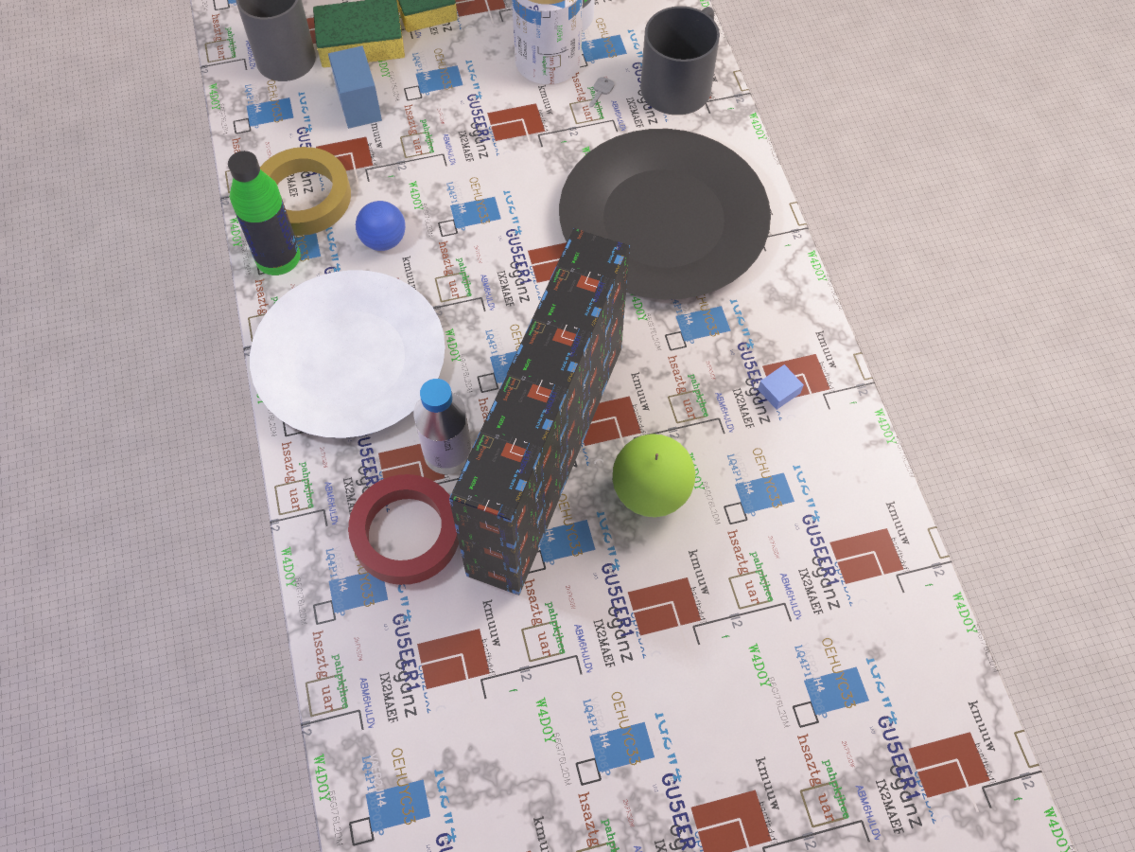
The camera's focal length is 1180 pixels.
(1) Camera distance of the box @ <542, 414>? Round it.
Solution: 1.0 metres
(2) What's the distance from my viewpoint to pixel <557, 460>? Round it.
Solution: 1.1 metres
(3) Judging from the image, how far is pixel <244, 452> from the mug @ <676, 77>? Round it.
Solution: 1.0 metres
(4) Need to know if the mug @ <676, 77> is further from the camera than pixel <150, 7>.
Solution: No
